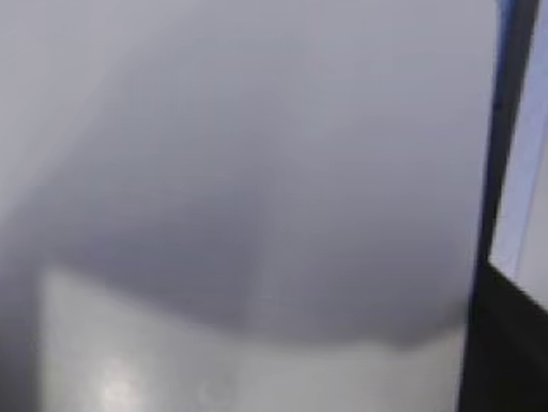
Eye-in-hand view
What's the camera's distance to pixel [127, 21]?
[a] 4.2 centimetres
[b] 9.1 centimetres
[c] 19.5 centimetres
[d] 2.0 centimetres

b

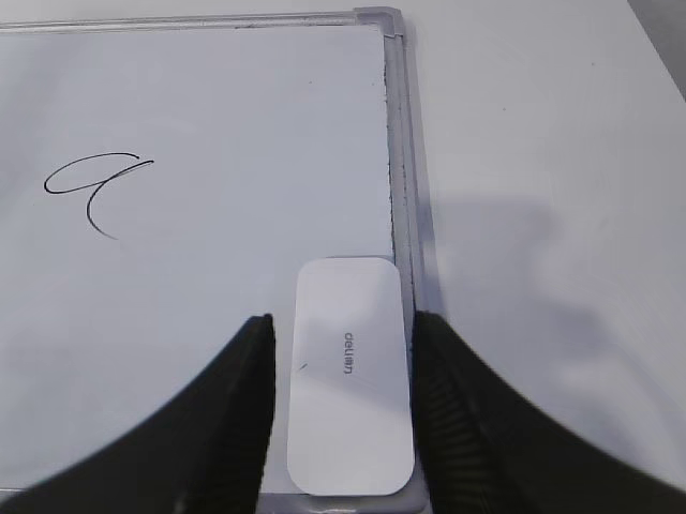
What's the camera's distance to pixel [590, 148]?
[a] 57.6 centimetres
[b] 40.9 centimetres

b

